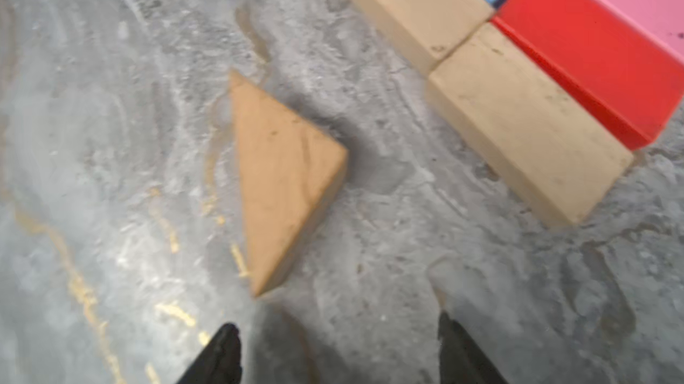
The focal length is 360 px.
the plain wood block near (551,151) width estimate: 1.3 in
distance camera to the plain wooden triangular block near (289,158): 3.9 in
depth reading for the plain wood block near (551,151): 4.4 in
